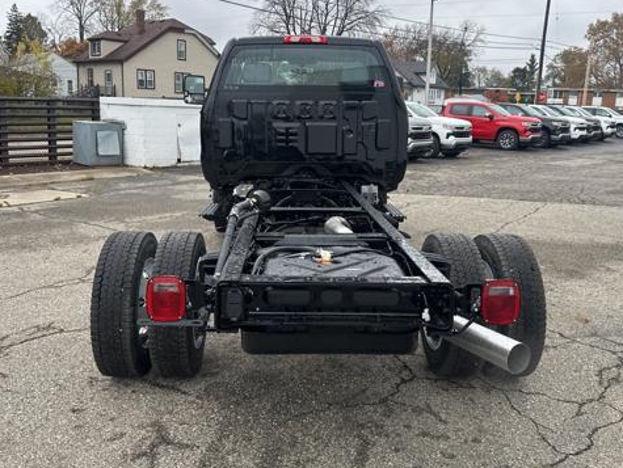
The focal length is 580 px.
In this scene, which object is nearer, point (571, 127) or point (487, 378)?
point (487, 378)

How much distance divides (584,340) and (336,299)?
2.55 metres

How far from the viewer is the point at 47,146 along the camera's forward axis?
528 inches

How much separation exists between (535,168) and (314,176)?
42.1 feet

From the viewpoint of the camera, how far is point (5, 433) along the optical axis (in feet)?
9.41

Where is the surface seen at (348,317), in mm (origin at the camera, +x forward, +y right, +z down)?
(2628, 163, 371)

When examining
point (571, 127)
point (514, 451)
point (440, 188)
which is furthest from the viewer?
point (571, 127)

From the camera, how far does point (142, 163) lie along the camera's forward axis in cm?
1379

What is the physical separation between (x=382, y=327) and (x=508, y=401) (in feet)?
3.79

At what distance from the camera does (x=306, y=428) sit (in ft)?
9.86

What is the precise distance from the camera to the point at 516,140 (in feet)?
70.6

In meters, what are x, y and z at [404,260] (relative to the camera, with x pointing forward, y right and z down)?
(3.18, 0.50, 0.14)

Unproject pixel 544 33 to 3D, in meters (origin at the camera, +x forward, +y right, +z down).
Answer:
(40.47, 16.36, -14.08)

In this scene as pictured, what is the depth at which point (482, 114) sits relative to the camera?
72.5 ft

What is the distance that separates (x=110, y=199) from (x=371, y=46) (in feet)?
19.6

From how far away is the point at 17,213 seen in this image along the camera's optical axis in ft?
27.5

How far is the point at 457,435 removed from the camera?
2979 millimetres

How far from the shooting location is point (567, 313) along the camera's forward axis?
4.81 meters

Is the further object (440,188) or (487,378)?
(440,188)

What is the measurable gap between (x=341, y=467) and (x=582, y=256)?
4.99 metres

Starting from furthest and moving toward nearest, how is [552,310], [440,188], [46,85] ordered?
[46,85] → [440,188] → [552,310]

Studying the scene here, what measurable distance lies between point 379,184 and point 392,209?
39 centimetres

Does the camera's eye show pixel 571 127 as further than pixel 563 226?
Yes
